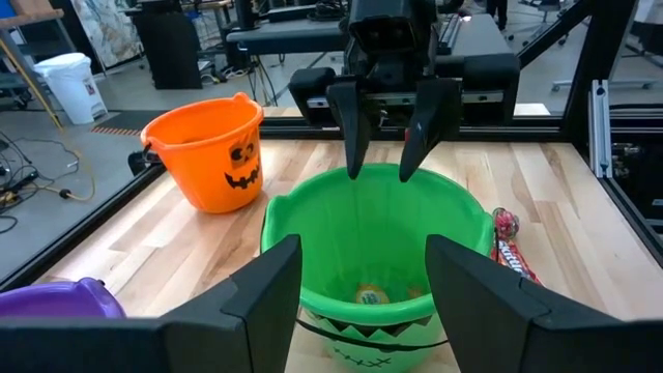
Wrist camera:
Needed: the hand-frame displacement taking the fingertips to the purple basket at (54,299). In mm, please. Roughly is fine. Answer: 205 millimetres to the left, then 96 millimetres down, then 94 millimetres forward
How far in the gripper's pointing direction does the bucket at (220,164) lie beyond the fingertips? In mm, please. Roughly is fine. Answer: 324 millimetres
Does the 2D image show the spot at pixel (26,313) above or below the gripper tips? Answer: below
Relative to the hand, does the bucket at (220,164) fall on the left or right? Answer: left
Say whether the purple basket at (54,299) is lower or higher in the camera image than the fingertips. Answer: lower
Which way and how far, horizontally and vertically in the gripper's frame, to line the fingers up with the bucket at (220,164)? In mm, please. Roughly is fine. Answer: 160 millimetres to the left, then 62 millimetres down
